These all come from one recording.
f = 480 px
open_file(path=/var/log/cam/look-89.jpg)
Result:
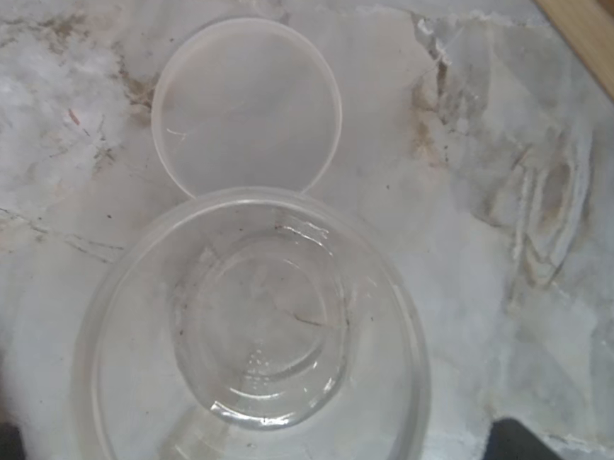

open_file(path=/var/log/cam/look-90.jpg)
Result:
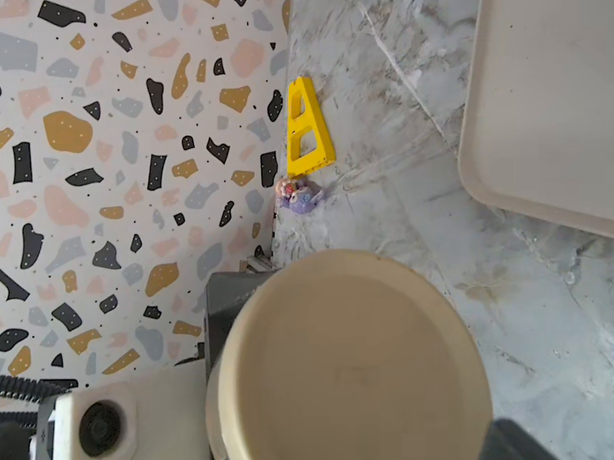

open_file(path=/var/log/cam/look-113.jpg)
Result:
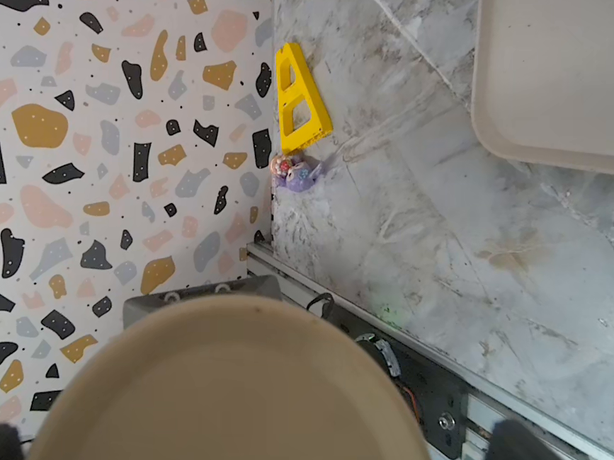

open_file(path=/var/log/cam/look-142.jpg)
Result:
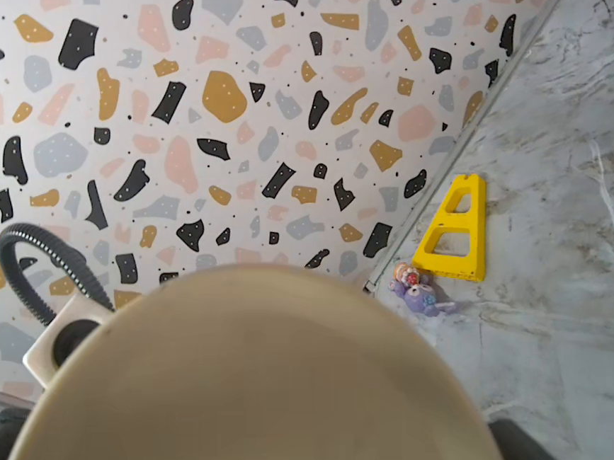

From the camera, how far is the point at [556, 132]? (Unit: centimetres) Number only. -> 57.0
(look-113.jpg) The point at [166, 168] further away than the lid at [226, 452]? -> yep
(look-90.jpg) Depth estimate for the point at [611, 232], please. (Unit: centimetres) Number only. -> 34.9
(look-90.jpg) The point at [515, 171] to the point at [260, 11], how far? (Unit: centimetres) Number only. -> 49.7
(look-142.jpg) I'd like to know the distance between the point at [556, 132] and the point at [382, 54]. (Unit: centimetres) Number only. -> 23.8
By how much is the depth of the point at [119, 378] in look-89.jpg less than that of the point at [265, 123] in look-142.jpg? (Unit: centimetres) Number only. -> 43.5
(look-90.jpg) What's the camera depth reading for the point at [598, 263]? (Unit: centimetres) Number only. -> 36.7
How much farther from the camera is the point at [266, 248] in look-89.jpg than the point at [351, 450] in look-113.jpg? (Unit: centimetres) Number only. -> 11.1
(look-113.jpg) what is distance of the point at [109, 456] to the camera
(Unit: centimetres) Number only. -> 9.0
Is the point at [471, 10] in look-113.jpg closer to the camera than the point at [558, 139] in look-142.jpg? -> yep
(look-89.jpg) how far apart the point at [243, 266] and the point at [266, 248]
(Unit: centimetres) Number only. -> 1.3
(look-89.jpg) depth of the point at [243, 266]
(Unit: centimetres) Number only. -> 21.1
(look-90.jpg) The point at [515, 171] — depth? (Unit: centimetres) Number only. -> 40.8
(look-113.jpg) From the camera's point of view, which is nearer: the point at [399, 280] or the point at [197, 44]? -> point at [399, 280]
